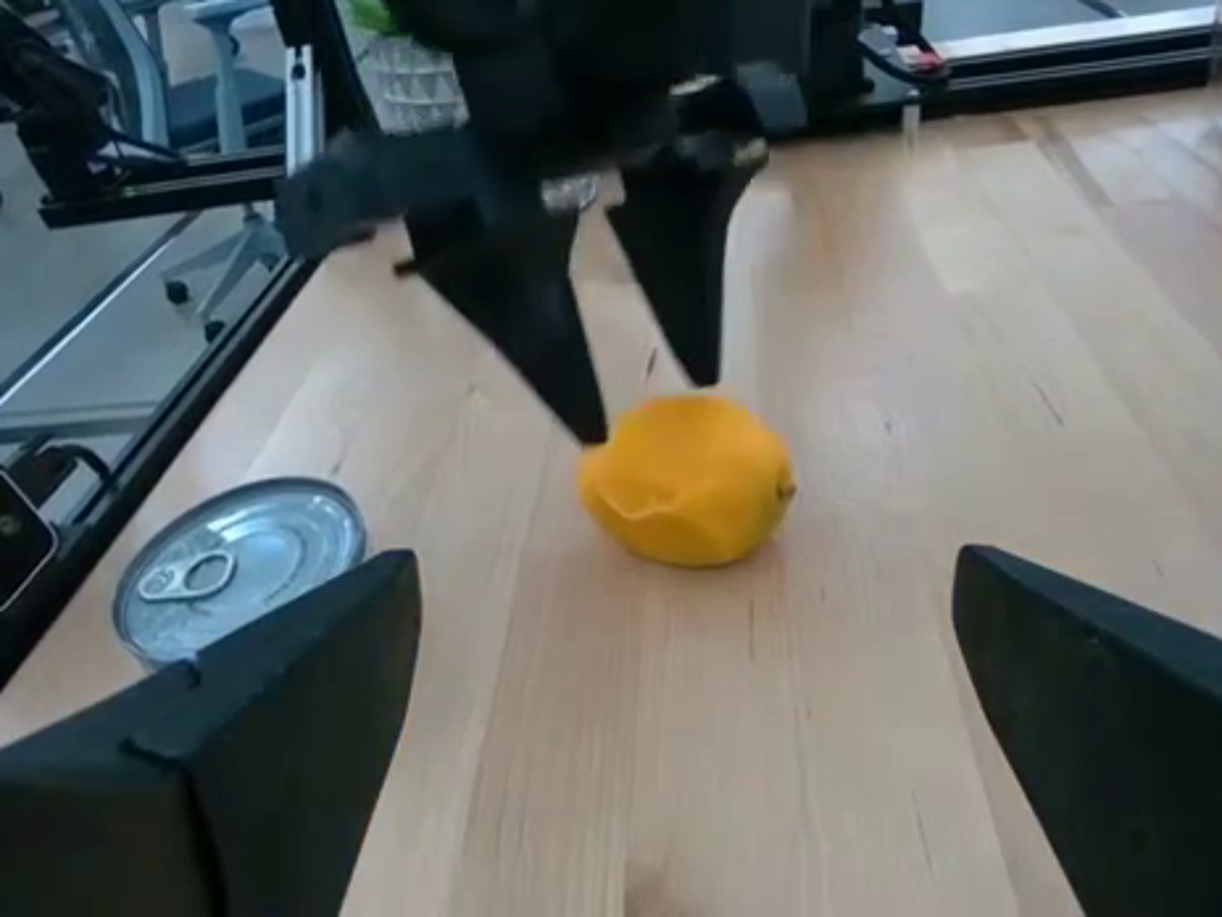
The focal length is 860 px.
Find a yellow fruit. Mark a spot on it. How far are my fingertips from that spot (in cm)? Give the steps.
Where the fingertips would meet: pixel (701, 582), depth ≈ 10.9 cm
Yellow fruit: pixel (688, 491), depth ≈ 28.3 cm
Forward = object depth - fingertip depth = 28.3 - 10.9 = 17.4 cm
Right of the fingertips ≈ 1.3 cm
Down from the fingertips ≈ 0.0 cm
Total distance = √(forward² + right² + down²) = √(17.4² + 1.3² + 0.0²) = 17.4 cm
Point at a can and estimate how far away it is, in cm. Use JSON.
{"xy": [267, 538], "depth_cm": 30.1}
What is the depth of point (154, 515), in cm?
37.4
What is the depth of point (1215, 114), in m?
0.510
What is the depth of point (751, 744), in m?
0.244
